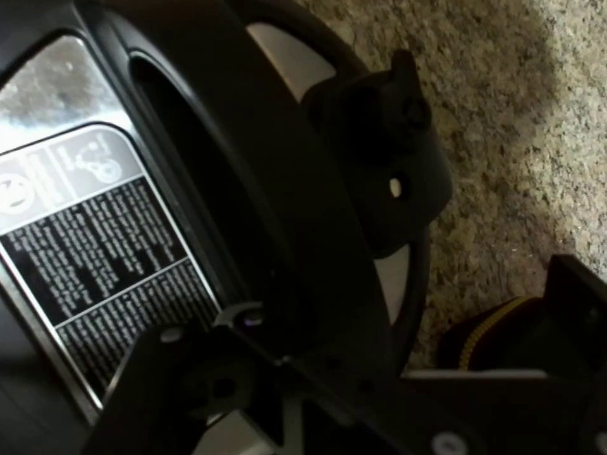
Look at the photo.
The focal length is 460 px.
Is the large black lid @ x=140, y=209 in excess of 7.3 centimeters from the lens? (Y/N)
Y
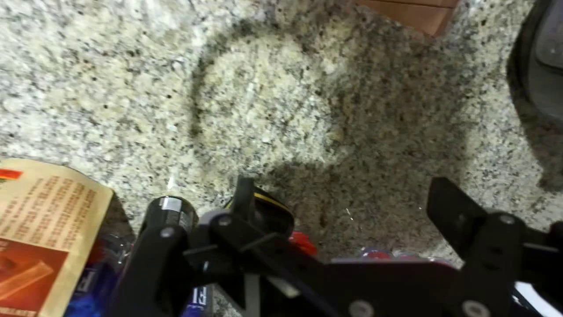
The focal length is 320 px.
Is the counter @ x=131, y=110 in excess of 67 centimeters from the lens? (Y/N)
N
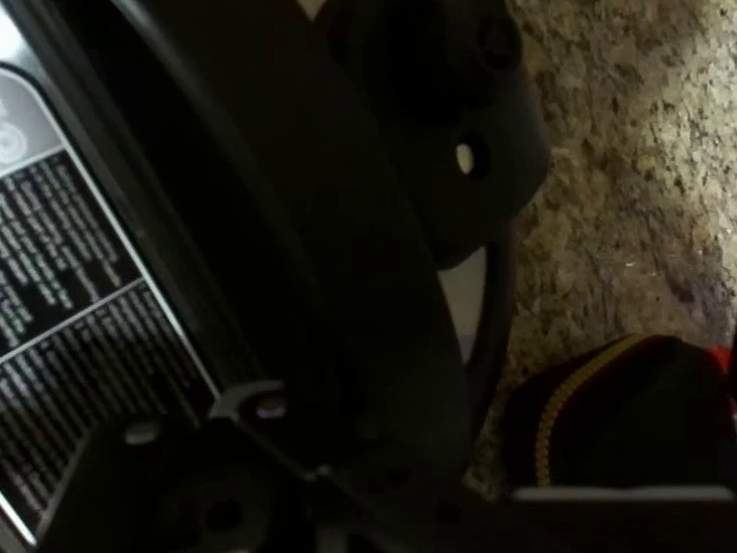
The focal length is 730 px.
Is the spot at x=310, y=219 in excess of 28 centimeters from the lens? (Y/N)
N
